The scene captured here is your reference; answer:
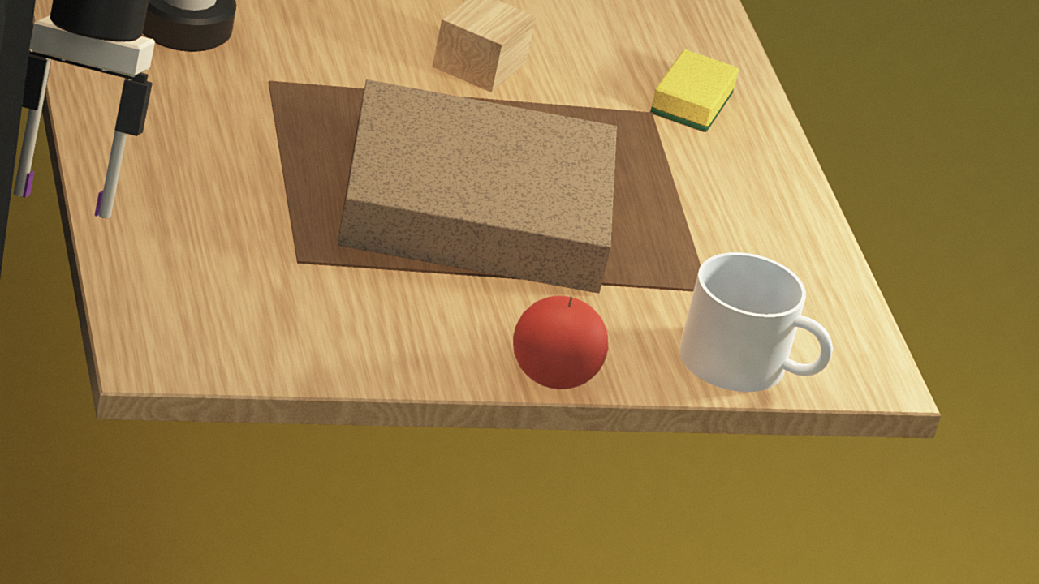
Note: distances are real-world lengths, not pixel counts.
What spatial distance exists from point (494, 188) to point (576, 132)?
134 millimetres

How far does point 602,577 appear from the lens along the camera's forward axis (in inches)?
145.65

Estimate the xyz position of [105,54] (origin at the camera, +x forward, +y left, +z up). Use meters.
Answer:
(2.714, 0.317, 0.182)

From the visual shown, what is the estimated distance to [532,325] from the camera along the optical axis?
286.3 centimetres

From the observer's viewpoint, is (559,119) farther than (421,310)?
Yes

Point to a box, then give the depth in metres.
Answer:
(480,186), 3.031 metres

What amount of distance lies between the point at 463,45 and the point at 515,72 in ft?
0.23

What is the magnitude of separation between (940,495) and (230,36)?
1102 mm

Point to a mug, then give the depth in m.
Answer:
(747, 324), 2.905 m

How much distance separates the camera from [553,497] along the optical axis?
3796 mm

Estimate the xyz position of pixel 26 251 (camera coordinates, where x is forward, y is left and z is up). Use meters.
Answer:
(3.986, 0.555, 0.045)

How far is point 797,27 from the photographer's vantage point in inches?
186.81

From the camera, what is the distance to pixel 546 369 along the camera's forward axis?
2.86 metres

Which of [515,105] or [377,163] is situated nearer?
[377,163]

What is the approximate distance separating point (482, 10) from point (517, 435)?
28.69 inches

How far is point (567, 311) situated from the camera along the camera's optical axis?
9.399 feet

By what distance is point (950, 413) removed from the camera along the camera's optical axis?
4066 mm

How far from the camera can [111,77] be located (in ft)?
10.38

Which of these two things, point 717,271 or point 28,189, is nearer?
point 28,189
